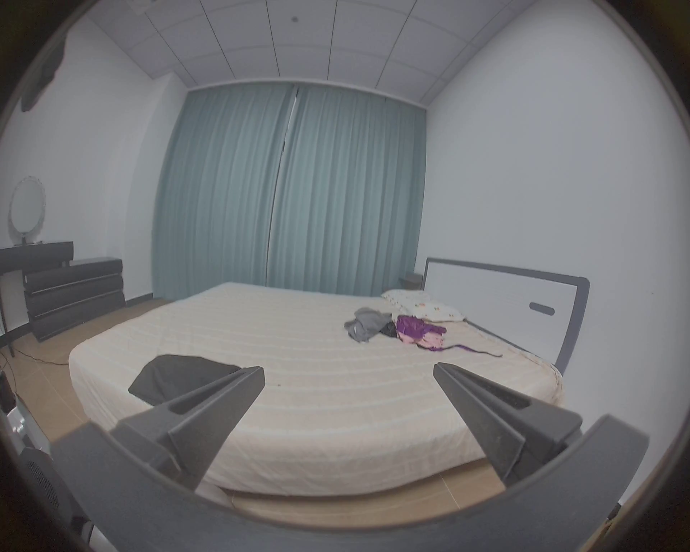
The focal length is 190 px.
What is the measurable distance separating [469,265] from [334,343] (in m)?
1.128

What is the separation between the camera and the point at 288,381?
0.502 metres

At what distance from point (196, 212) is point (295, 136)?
4.629 ft

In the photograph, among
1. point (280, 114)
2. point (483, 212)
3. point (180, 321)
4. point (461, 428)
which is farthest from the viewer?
point (280, 114)

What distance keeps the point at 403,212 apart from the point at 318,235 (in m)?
0.999

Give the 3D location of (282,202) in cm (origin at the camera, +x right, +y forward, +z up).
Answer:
(-66.0, 183.4, 78.1)

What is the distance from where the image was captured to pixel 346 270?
2.036 meters

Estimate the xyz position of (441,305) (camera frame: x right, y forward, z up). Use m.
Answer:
(0.708, 1.269, -0.212)

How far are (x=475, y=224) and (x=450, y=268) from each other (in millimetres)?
418

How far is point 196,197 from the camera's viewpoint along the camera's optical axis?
1.688 meters

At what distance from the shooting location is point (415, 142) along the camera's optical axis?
1911 mm

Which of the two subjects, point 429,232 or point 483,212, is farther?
point 429,232

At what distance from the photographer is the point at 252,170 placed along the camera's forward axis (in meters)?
1.736

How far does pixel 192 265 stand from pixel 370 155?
7.922 ft

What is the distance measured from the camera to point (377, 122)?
5.963 ft

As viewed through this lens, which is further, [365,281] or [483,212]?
[365,281]

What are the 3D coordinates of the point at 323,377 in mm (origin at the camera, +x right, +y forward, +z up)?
(-68, 548, -320)

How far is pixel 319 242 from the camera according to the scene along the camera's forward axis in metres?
1.951

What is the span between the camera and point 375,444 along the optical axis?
0.335 metres

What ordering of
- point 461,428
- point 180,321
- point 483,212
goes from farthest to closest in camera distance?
point 483,212 → point 180,321 → point 461,428

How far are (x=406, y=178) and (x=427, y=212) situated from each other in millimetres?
474

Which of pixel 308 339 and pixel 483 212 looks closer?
pixel 308 339

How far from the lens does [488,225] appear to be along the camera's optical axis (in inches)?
42.39
